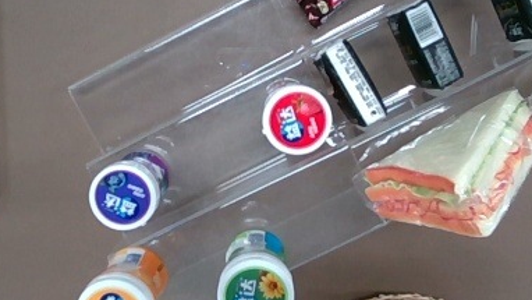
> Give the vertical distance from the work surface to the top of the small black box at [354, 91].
around 140 mm
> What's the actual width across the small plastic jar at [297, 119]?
around 55 mm
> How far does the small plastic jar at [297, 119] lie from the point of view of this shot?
around 426 mm
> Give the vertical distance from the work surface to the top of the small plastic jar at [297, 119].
around 166 mm
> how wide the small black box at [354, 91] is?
around 34 mm
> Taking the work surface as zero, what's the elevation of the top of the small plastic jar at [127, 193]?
around 168 mm
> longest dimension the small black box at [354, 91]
around 72 mm
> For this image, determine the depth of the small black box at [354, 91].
around 448 mm
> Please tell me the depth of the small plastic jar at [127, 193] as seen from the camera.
around 434 mm
